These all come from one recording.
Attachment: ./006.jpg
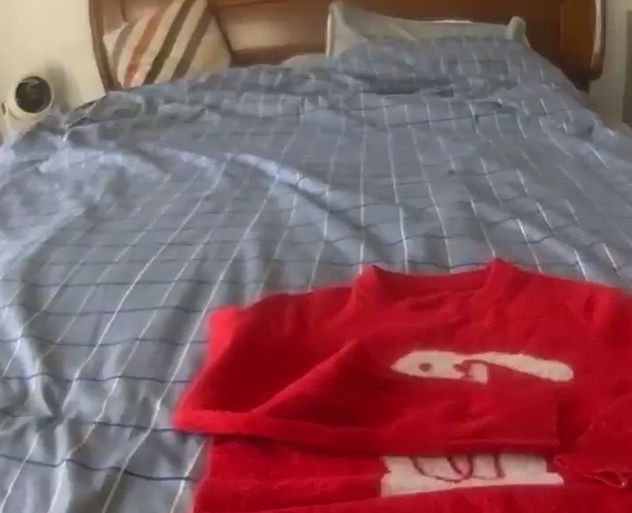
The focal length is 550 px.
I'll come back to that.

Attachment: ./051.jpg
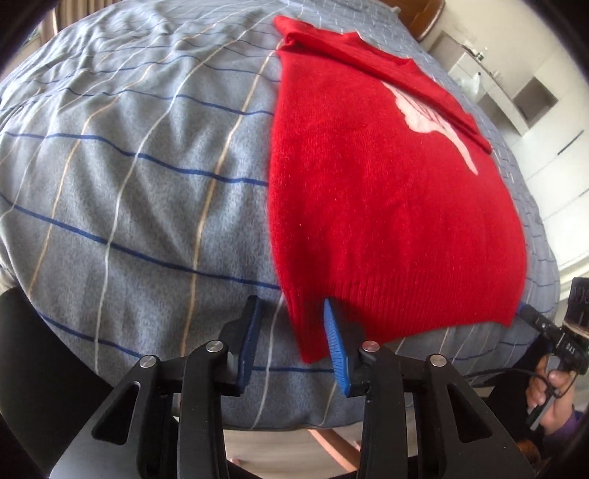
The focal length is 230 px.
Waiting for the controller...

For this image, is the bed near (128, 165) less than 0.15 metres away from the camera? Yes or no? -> Yes
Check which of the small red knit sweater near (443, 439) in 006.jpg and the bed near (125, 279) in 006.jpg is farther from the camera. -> The bed is more distant.
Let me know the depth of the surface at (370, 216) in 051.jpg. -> I'd estimate 0.119 metres.
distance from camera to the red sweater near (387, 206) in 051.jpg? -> Somewhere near 0.124 metres.
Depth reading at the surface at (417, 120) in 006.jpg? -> Estimated at 1.156 metres.
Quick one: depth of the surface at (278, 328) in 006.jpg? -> About 0.483 metres from the camera.
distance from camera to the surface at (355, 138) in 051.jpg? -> Its depth is about 0.133 metres.
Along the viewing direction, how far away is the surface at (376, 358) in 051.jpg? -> It's about 0.067 metres away.
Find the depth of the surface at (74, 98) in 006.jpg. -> I'd say 2.111 metres.
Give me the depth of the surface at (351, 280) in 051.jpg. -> The depth is 0.118 metres.
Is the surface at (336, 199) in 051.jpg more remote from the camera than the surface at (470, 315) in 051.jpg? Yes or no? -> No
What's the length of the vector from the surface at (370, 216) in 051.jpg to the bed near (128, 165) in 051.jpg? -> approx 0.134 metres
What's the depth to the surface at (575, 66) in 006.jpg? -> The surface at (575, 66) in 006.jpg sits about 1.720 metres away.
